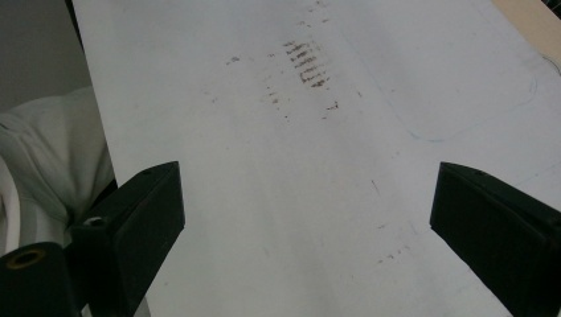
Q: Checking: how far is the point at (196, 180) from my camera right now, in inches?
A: 11.4 inches or so.
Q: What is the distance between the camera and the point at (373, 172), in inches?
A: Approximately 11.5 inches.
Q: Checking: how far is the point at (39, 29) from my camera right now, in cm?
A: Depth: 120.2 centimeters.
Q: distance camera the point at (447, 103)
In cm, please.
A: About 32.1 centimeters.
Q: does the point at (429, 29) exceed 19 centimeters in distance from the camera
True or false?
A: true
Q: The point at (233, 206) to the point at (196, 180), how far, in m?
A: Looks like 0.047 meters.
